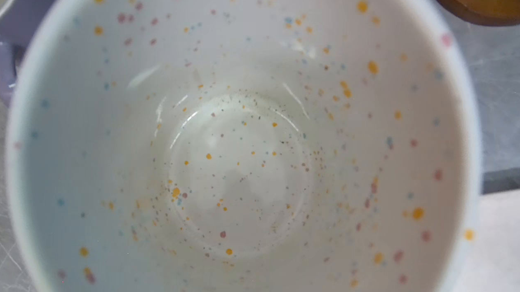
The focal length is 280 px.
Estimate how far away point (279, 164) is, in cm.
14.0
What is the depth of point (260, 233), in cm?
14.1
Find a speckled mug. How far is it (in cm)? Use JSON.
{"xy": [244, 132], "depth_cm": 14.1}
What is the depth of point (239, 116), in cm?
14.1
